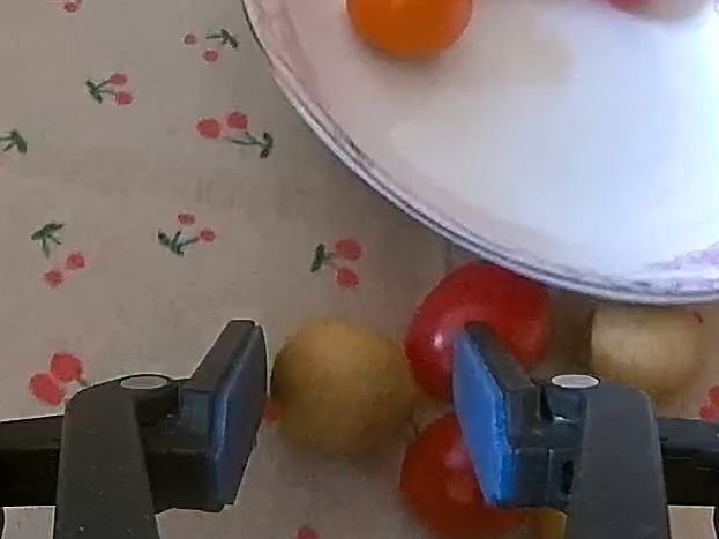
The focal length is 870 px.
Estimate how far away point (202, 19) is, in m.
0.235
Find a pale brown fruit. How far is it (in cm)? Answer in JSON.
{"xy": [342, 383], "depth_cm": 16.5}
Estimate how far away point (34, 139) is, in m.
0.198
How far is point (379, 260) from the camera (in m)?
0.207
